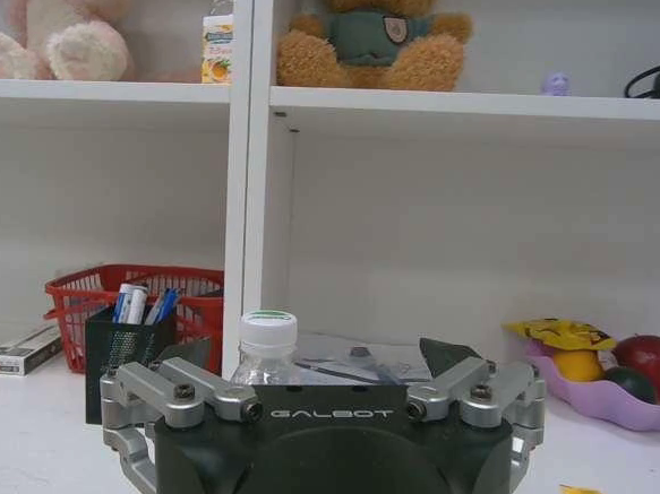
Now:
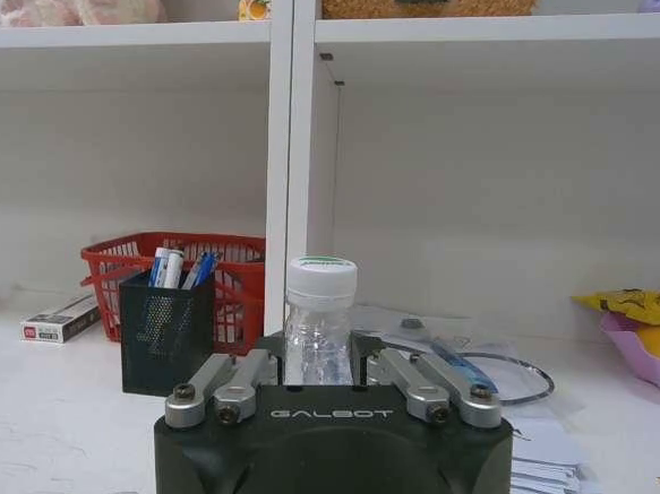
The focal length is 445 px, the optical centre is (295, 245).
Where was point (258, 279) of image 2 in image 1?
[217, 313]
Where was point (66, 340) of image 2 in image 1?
[27, 373]
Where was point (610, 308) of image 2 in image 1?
[532, 335]
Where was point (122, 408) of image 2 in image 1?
[87, 439]
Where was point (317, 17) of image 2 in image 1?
[272, 82]
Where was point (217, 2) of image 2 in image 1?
[182, 51]
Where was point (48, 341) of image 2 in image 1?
[8, 374]
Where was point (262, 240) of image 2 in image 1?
[221, 273]
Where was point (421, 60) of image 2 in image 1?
[364, 120]
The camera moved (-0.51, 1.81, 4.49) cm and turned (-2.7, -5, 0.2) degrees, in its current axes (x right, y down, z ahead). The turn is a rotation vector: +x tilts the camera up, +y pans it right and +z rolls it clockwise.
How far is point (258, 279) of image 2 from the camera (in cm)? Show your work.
In image 1: (217, 313)
Lens distortion: small
Corrected for the turn = (217, 313) rotated by (2.7, 5, -0.2) degrees = (257, 291)
Parallax in y = 291 - 279 = 12 px
Pixels from centre = 291 - 245 = 46 px
Depth = (focal length · move down - pixels from centre · move ahead) / parallax = (445 · 1.81 - 46 · 4.49) / 12 = (805.45 - 206.54) / 12 = 598.91 / 12 = 49.9 cm
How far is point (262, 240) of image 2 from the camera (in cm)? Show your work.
In image 1: (221, 273)
Lens distortion: small
Corrected for the turn = (221, 273) rotated by (2.7, 5, -0.2) degrees = (261, 252)
Parallax in y = 252 - 240 = 12 px
Pixels from centre = 252 - 245 = 7 px
Depth = (focal length · move down - pixels from centre · move ahead) / parallax = (445 · 1.81 - 7 · 4.49) / 12 = (805.45 - 31.43) / 12 = 774.02 / 12 = 64.5 cm
